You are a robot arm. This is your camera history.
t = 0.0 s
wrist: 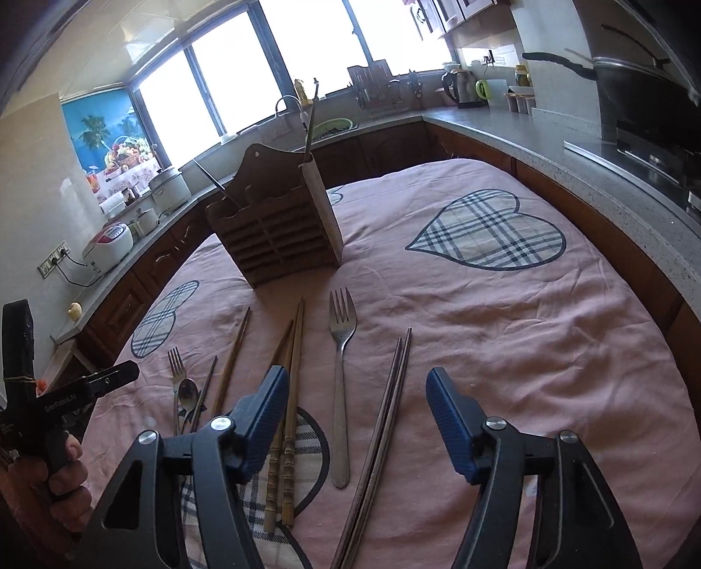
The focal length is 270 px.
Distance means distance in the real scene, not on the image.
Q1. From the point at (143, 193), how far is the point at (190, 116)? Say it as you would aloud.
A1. seventy-seven centimetres

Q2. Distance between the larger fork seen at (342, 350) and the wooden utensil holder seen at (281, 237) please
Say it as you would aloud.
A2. seventeen centimetres

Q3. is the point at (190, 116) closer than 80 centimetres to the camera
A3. no

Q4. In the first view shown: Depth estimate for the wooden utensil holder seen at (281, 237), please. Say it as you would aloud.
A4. thirty-two centimetres

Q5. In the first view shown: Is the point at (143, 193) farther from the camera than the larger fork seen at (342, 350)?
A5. yes

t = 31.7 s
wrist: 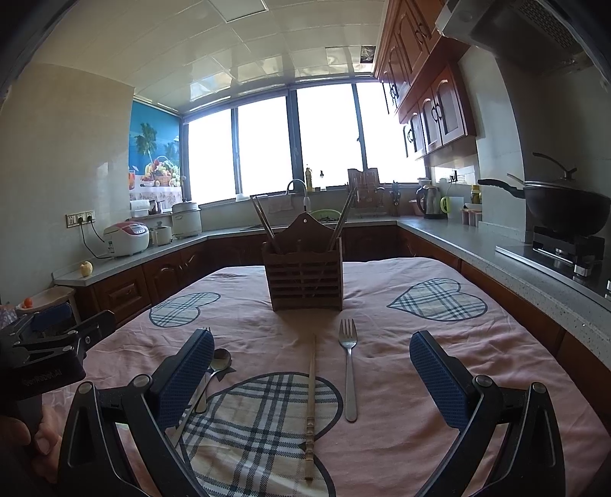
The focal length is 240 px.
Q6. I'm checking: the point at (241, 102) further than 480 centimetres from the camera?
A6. no

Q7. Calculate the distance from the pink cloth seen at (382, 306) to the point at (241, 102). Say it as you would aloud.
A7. two hundred fifty-eight centimetres

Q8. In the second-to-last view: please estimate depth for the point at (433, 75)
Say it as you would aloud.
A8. one hundred twenty-five centimetres

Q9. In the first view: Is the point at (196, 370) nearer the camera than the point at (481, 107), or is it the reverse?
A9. the point at (196, 370)

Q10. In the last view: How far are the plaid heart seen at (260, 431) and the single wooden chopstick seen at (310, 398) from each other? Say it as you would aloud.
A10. seven centimetres

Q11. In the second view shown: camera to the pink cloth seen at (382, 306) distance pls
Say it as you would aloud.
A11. forty-three centimetres

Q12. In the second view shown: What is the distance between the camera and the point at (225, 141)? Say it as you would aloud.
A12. two hundred twenty-two centimetres

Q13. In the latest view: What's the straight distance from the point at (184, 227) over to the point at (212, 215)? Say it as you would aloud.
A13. fifty-seven centimetres

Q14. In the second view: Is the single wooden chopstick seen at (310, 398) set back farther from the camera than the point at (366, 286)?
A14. no

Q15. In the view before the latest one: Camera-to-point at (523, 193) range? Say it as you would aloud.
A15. thirty-three centimetres

